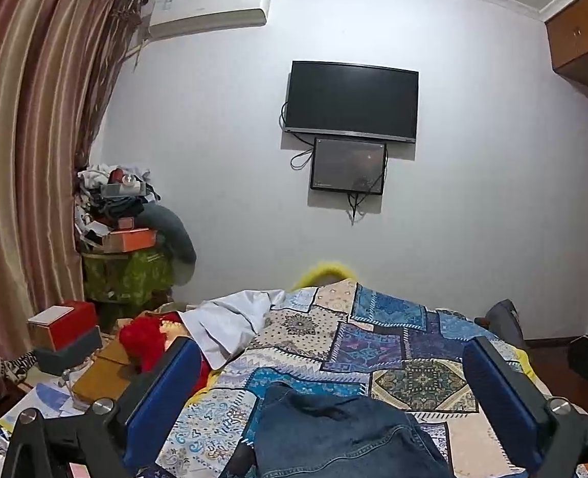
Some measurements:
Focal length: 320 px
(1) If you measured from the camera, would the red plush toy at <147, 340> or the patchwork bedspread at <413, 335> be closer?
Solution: The red plush toy
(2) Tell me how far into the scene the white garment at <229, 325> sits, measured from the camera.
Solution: 0.9 m
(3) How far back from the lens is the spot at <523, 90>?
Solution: 1.5 m
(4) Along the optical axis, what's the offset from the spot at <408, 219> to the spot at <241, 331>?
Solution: -0.9 m
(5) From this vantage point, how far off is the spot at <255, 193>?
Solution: 1.9 m
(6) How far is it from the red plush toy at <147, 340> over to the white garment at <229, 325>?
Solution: 0.3 m
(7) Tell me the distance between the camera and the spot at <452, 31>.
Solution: 1.5 m
